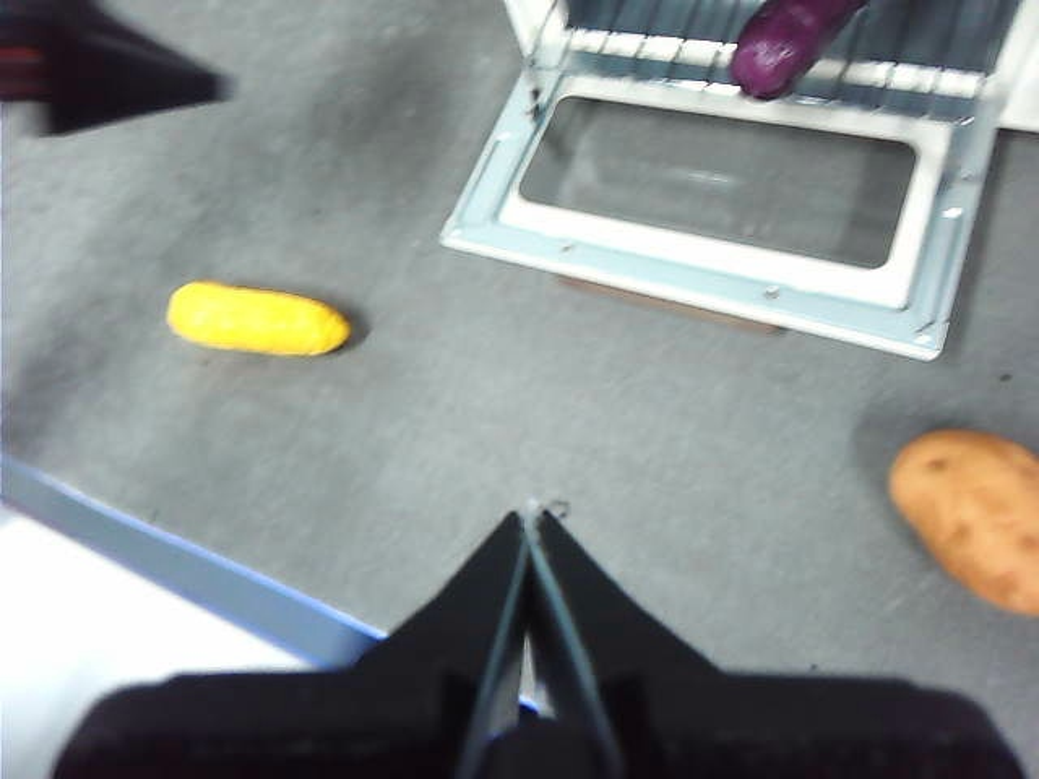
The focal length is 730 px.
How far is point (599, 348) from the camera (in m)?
0.462
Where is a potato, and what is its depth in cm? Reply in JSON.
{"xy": [973, 516], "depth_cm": 32.8}
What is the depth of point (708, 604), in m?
0.394
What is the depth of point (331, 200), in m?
0.557
